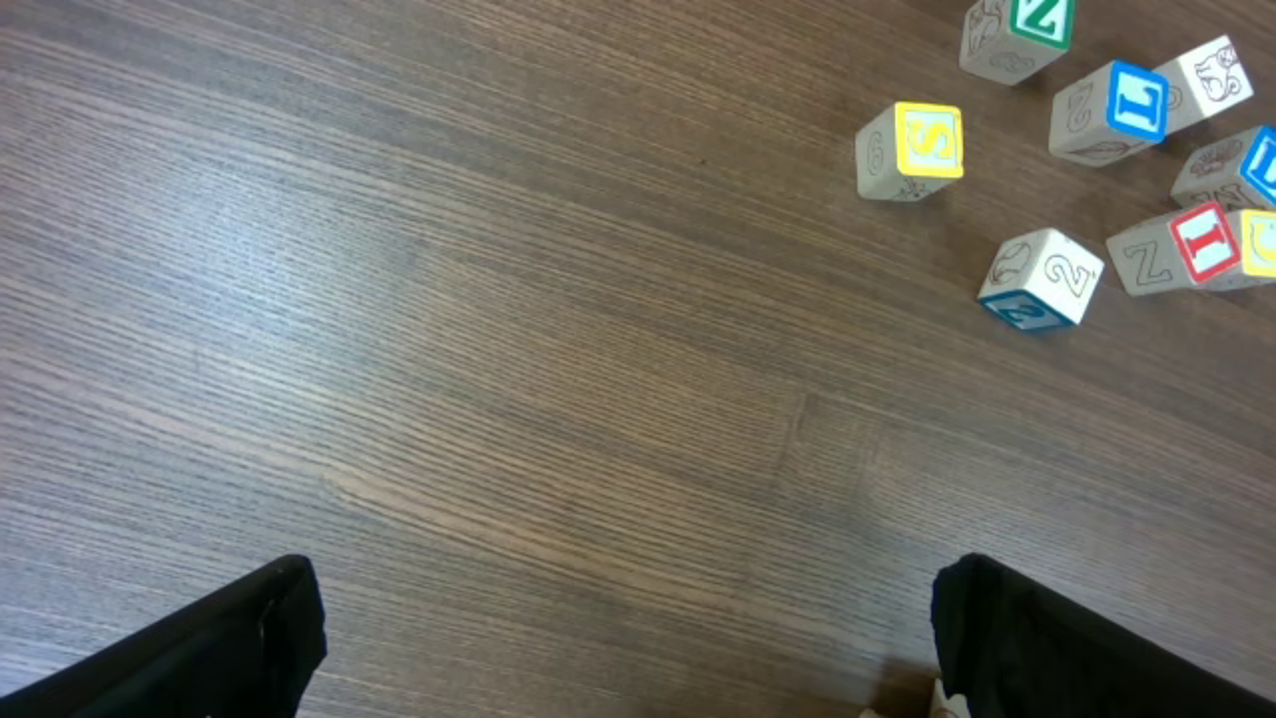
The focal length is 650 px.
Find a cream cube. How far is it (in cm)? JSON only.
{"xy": [1043, 276], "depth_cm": 26.0}
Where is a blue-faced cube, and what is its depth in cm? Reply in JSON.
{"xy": [1109, 118], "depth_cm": 27.2}
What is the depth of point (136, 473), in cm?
22.0
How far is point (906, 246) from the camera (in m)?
0.283
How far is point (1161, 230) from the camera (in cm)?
27.9
